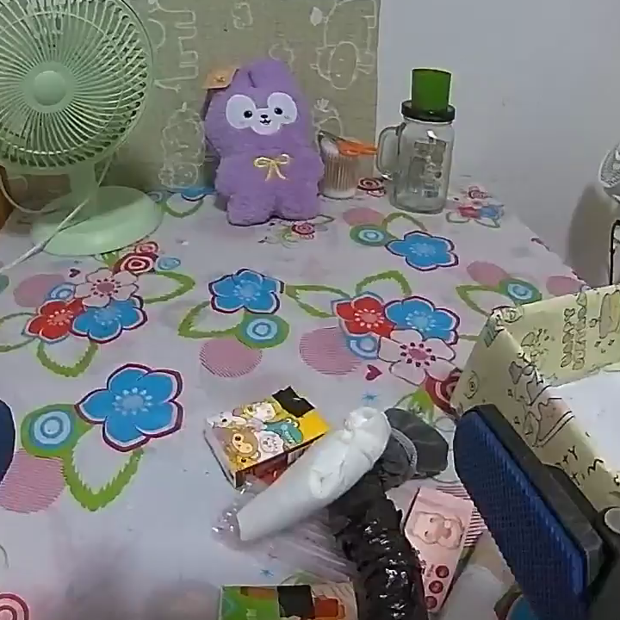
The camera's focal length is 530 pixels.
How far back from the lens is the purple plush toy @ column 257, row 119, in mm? 651 millimeters
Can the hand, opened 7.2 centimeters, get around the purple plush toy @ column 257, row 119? no
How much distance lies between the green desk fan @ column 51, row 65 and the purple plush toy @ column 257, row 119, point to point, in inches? 10.9 inches
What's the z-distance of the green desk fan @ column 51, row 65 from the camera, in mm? 467 millimeters
